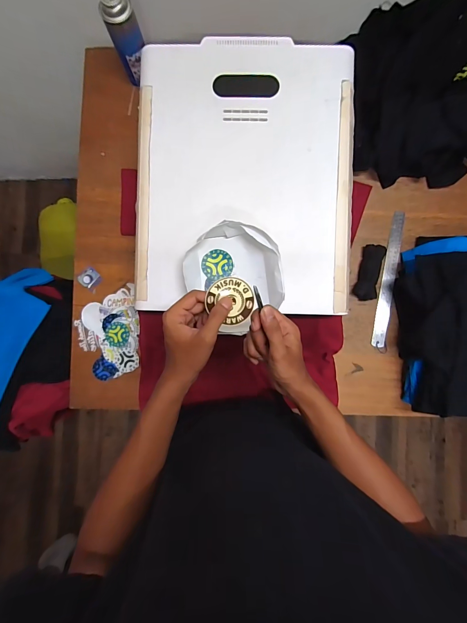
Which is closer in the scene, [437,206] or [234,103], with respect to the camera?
[234,103]

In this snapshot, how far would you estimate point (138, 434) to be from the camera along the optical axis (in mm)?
376

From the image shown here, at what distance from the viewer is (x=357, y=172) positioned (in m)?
0.721

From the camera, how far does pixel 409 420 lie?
1443mm

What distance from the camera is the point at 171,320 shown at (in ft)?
1.274

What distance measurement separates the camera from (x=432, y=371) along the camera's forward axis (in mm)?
609

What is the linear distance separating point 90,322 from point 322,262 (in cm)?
54.2

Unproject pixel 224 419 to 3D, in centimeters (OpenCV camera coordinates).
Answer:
(-1.5, 18.7, 51.2)

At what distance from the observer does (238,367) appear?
76.5cm

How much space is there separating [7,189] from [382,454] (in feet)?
7.667

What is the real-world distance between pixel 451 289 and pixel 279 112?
0.476 m

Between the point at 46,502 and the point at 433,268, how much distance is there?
6.242ft

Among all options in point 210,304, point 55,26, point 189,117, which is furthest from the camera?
point 55,26

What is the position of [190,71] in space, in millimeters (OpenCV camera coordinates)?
(-79, -445, 549)

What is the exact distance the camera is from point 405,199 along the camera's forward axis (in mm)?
711

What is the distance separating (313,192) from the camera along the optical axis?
54.5cm

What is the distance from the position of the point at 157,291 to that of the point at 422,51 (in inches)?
28.11

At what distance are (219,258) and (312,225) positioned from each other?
0.181m

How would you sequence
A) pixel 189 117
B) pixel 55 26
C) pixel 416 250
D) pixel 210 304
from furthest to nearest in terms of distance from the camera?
pixel 55 26 > pixel 416 250 > pixel 189 117 > pixel 210 304

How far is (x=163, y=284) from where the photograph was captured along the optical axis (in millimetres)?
548

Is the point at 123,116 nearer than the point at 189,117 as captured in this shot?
No

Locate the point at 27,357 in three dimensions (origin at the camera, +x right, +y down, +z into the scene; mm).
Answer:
(-584, 131, 841)
